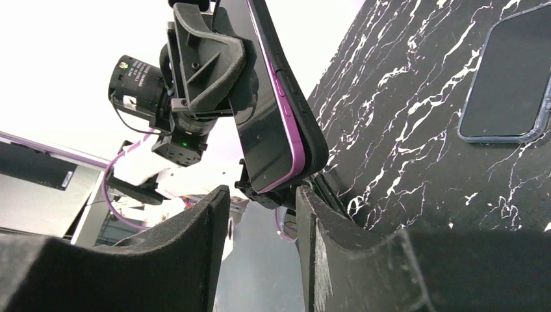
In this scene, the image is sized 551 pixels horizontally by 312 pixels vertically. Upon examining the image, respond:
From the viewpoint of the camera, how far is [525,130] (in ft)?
0.845

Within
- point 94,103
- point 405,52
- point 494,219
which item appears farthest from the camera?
point 94,103

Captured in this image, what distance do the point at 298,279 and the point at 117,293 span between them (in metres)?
0.491

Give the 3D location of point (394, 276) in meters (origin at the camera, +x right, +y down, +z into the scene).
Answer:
(0.016, 0.015, 0.037)

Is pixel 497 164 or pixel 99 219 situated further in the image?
pixel 99 219

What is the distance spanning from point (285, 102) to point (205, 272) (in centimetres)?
9.7

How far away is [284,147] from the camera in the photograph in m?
0.157

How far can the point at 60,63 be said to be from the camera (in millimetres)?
640

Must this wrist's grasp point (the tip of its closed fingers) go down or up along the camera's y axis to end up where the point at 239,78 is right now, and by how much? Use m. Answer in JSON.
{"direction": "up", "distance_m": 0.073}

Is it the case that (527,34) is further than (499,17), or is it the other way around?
(499,17)

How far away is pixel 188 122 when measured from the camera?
32.7 cm

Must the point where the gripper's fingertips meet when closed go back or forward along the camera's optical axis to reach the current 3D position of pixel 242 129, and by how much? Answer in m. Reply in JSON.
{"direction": "forward", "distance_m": 0.056}

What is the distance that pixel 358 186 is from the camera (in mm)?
445

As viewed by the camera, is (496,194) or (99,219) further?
(99,219)

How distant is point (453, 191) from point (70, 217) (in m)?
3.217

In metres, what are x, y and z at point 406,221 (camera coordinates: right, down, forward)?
(0.162, 0.077, 0.348)

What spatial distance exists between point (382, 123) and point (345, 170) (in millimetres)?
100

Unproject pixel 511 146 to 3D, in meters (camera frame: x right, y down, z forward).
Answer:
(0.231, -0.012, 0.274)

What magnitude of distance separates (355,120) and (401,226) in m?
0.229

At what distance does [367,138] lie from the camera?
1.546ft

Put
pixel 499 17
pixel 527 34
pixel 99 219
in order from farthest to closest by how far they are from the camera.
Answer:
1. pixel 99 219
2. pixel 499 17
3. pixel 527 34

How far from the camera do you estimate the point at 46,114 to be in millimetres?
683

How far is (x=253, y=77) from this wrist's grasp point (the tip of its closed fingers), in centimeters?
7.5

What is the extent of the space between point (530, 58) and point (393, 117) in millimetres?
175

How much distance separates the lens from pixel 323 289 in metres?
0.067

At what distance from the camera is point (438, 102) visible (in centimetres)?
36.8

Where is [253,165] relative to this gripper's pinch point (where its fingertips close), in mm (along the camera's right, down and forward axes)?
(-8, -13, 48)
